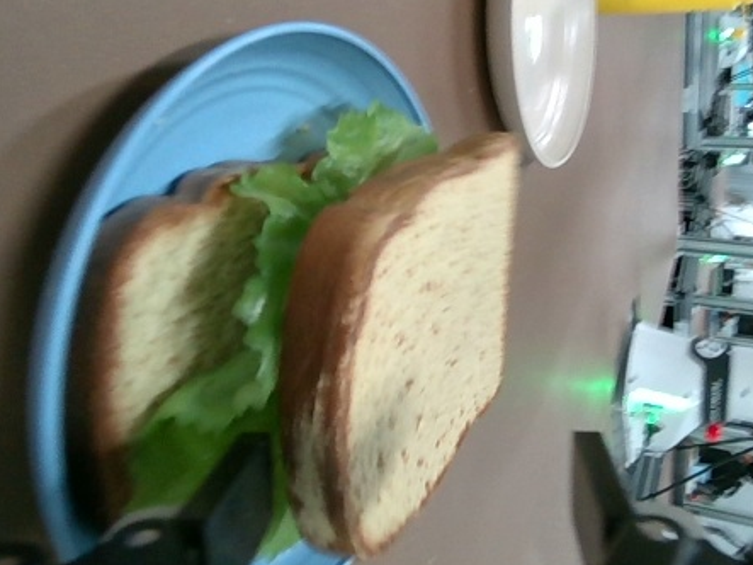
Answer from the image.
what's the side-to-side gap from the fingers to the sandwich
Answer in a sentence.
=> Centering the tool tip on the sandwich calls for a sideways translation of 2.6 centimeters to the left.
what's the side-to-side gap from the fingers to the bread slice located at (393, 349)
Answer in a sentence.
=> Centering the tool tip on the bread slice located at (393, 349) calls for a sideways translation of 0.9 centimeters to the left.
what's the side-to-side gap from the fingers to the blue plate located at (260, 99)
Answer in a sentence.
=> Centering the tool tip on the blue plate calls for a sideways translation of 5.6 centimeters to the left.
How far does the hand have to reach forward to get level with the bread slice located at (393, 349)? Answer in a sentence.
=> To be level with the bread slice located at (393, 349), the gripper must still advance 1.9 centimeters.
